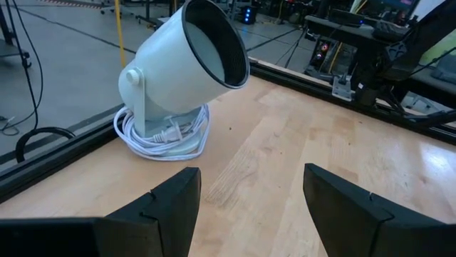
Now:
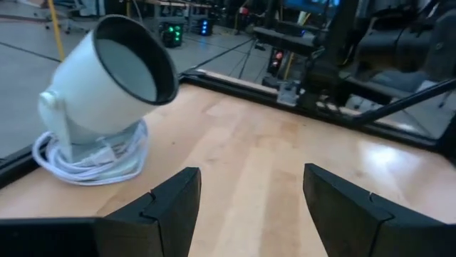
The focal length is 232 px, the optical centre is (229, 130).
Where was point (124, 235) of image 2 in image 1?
on the gripper
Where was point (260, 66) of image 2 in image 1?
[305, 58]
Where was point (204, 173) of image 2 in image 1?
[260, 162]
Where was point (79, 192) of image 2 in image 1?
[149, 165]
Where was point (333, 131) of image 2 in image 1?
[392, 131]
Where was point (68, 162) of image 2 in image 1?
[140, 136]
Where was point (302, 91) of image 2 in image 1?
[360, 85]
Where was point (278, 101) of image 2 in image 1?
[332, 94]
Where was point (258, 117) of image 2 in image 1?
[311, 110]
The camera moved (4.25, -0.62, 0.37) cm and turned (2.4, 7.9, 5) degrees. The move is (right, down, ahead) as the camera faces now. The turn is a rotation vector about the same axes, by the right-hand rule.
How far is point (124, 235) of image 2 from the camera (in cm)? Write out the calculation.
Match in image 1: it moves with the camera, so can't triangulate
Depth ≈ 4.2 cm
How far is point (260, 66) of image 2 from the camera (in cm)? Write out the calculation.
Match in image 1: (305, 58)
Lens distortion: small
With the camera's turn undone = (305, 58) rotated by (-2.4, -7.9, -5) degrees = (264, 66)
Disparity in x = 264 - 260 = 4 px, too small to triangulate
Depth ≈ 386.8 cm
